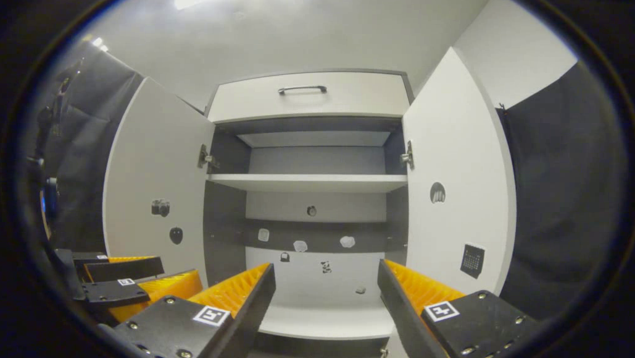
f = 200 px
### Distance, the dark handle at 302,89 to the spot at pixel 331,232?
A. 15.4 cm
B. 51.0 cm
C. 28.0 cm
B.

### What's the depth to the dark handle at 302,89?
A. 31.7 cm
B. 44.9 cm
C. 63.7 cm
B.

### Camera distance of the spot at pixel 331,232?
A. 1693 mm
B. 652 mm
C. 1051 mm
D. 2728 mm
B.

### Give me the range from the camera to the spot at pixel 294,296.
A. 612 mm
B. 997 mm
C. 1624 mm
A.

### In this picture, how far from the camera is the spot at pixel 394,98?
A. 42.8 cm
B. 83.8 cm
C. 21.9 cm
A.

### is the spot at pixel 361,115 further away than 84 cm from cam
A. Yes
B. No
B.

